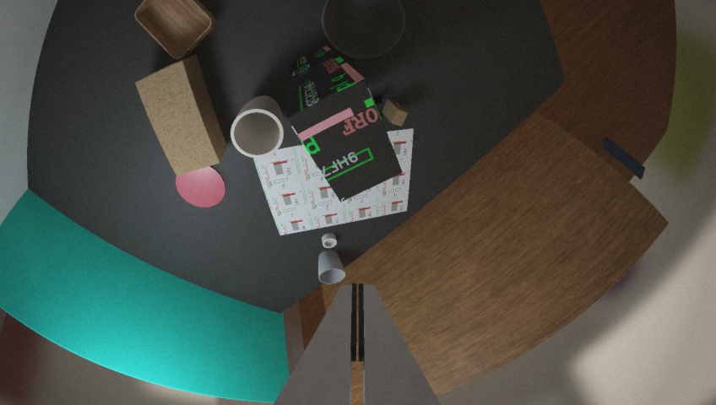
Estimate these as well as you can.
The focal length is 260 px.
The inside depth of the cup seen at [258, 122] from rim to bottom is 91 mm.
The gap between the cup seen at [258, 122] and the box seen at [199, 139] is 46 mm.
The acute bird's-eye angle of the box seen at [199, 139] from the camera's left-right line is 85°.
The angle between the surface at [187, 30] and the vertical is 90°.
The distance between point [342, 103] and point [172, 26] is 330 mm.
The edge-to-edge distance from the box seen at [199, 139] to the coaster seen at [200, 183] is 10 mm.
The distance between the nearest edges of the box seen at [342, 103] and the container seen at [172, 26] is 133 mm.
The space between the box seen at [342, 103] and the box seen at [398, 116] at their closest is 63 mm.
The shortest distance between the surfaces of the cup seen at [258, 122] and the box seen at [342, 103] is 39 mm.
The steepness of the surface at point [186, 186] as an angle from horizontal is 0°.
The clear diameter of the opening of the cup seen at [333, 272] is 61 mm.
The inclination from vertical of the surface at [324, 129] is 90°.
